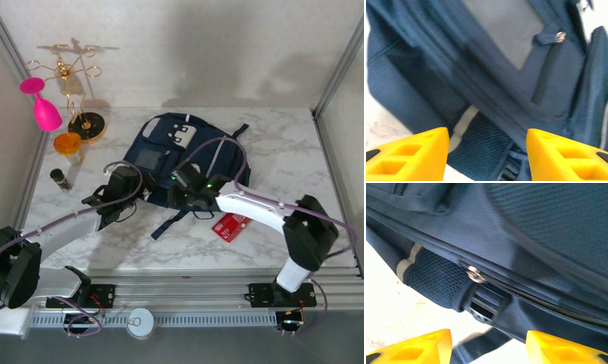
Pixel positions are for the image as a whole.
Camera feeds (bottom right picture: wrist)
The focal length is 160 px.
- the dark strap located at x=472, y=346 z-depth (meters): 0.187
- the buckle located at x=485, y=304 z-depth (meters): 0.144
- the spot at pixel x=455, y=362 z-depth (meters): 0.192
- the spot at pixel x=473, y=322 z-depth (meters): 0.197
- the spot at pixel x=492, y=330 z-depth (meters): 0.187
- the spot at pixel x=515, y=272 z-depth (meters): 0.095
